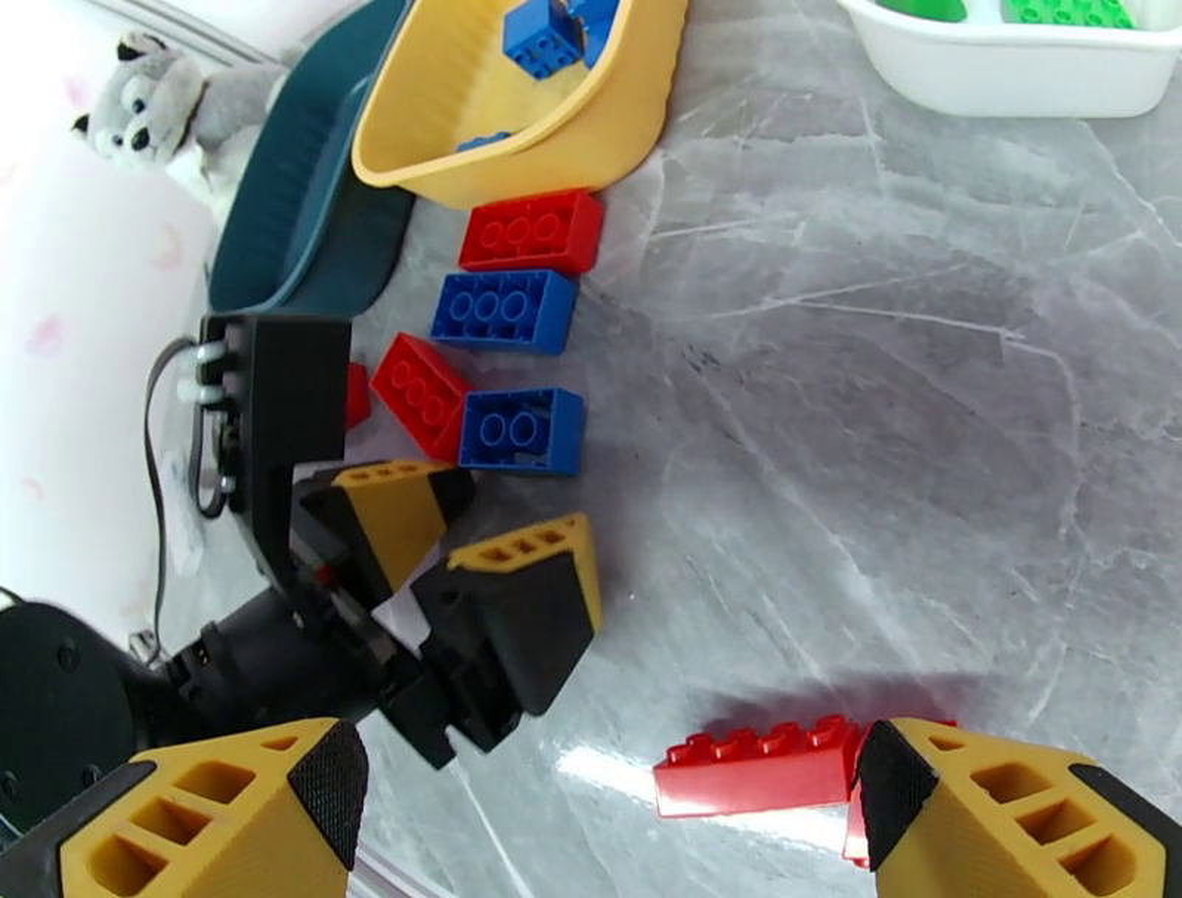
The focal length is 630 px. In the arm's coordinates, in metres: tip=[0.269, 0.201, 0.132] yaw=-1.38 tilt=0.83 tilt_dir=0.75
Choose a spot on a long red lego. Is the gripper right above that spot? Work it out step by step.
Long red lego: pixel (757, 765)
Spot straight below the gripper: (801, 660)
Gap right in the picture: about -0.005 m
Gap up in the picture: about -0.028 m
Picture right, in the arm's axes = (cos(yaw), sin(yaw)) = (cos(-1.38), sin(-1.38)) = (0.190, -0.982)
Picture up, in the arm's axes = (-sin(yaw), cos(yaw)) = (0.982, 0.190)
Move = gap right * picture right + gap up * picture up = -0.005 * (0.190, -0.982) + (-0.028) * (0.982, 0.190) = (-0.028, 0.000) m
Target = tip + move = (0.269, 0.201) + (-0.028, 0.000) = (0.241, 0.201) m
Distance to move = sqrt((-0.028)^2 + 0.000^2) = 0.028 m
Lined up (within 0.02 m)? 0.028 >= 0.02, so no
